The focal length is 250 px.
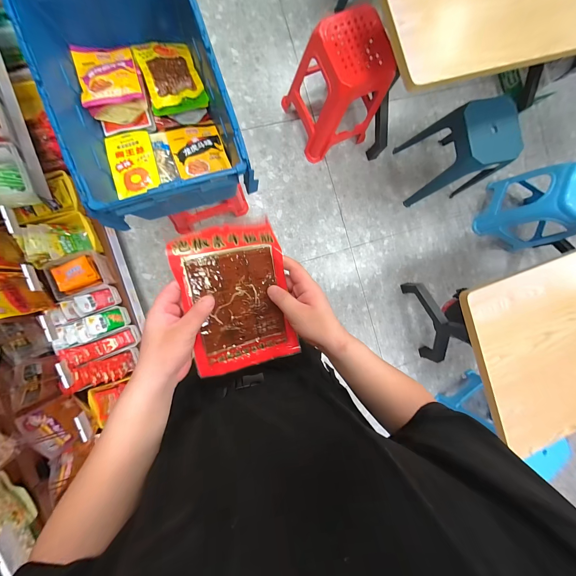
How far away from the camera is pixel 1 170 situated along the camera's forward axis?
2.549 feet

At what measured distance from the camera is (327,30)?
0.983 meters

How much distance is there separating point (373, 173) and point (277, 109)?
67.2 centimetres

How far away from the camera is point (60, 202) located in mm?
1063

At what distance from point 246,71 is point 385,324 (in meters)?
1.679

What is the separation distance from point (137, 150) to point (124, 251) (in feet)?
2.375

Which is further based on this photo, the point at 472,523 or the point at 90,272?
the point at 90,272

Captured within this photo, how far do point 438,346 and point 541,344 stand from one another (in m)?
0.590

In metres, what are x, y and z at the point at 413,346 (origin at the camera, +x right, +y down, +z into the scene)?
(0.802, 0.372, 1.581)

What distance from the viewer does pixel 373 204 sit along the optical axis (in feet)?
4.902

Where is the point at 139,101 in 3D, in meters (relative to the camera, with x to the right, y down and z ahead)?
(-0.443, -0.558, 0.745)

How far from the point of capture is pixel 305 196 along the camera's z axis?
142.2cm

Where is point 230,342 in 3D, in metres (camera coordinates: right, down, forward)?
(-0.086, 0.082, 0.375)

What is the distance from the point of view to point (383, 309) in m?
1.548

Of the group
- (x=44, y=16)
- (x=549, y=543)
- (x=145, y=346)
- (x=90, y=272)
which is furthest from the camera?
(x=90, y=272)

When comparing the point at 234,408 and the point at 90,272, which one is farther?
the point at 90,272

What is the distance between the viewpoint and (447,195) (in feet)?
5.124

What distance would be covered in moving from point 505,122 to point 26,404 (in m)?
2.181

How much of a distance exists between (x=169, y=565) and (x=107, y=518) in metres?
0.114

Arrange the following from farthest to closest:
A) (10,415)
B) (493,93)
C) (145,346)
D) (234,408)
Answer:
(493,93)
(10,415)
(234,408)
(145,346)

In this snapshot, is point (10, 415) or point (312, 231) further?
point (312, 231)

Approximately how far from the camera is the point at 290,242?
1447 millimetres

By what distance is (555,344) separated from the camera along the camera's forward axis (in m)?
0.864
